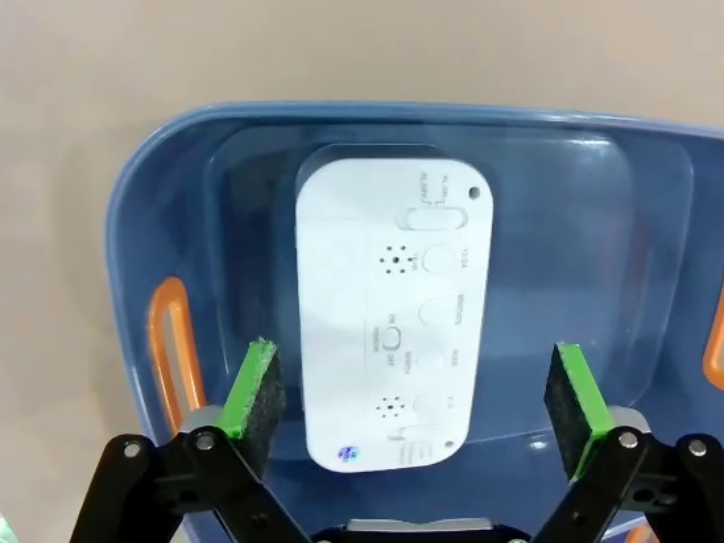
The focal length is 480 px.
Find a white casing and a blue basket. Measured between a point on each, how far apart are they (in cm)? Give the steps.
White casing: at (391, 339), depth ~ 17.4 cm
Blue basket: at (628, 219), depth ~ 24.0 cm
Difference across the image ~ 13.7 cm
Depth difference = 24.0 - 17.4 = 6.6 cm
Distance = sqrt(difference across the image**2 + depth difference**2) = sqrt(13.7**2 + 6.6**2) = 15.2 cm
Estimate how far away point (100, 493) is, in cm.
7.2
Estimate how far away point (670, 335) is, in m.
0.26
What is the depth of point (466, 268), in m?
0.17
